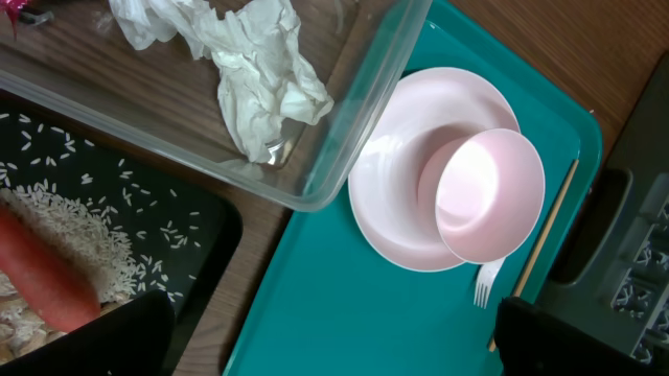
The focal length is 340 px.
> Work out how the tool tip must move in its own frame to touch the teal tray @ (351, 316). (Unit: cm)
The gripper should go 1.6 centimetres to the right, 18.4 centimetres down and 16.9 centimetres forward.
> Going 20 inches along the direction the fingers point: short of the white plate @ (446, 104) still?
no
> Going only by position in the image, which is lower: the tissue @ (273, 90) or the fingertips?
The fingertips are lower in the image.
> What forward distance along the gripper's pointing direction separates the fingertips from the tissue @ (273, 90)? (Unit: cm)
That'd be 19.4 centimetres.
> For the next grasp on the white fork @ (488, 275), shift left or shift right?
Right.
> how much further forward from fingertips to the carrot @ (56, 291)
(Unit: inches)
It's 4.0 inches.
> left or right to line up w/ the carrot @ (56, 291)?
Confirmed: left.
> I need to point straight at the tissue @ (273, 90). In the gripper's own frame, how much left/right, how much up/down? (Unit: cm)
To center the tissue @ (273, 90) on the tool axis, the gripper moves 4.7 centimetres to the left and 2.6 centimetres up.
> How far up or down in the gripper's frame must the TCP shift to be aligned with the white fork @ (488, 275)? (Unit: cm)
Shift 17.2 centimetres down.
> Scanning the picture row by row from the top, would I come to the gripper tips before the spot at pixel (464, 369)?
Yes.
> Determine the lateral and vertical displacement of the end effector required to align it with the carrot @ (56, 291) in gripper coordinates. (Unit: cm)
To center the carrot @ (56, 291) on the tool axis, the gripper moves 18.7 centimetres to the left and 8.9 centimetres down.
